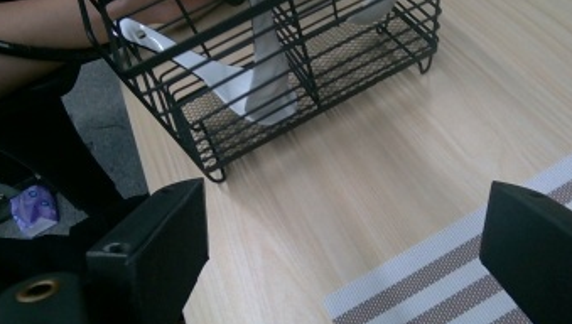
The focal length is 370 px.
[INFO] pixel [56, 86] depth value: 38.1 cm.
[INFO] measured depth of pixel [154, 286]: 7.0 cm.
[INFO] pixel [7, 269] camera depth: 31.5 cm.
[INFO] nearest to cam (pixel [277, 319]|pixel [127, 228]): Pixel [127, 228].
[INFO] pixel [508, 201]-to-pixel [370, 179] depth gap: 17.9 cm.
